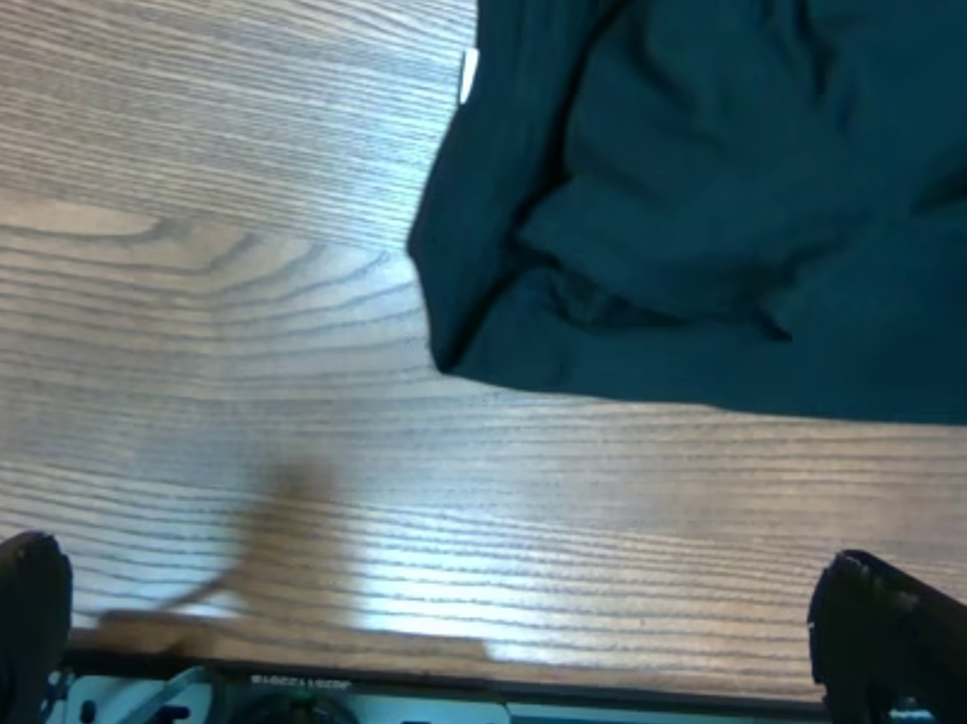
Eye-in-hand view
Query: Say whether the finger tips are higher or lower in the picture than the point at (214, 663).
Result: Higher.
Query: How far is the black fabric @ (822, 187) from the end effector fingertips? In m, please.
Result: 0.355 meters.
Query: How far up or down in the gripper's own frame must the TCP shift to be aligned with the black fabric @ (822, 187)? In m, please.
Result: Down: 0.048 meters.
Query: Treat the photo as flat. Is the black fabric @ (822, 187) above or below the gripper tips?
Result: Above.
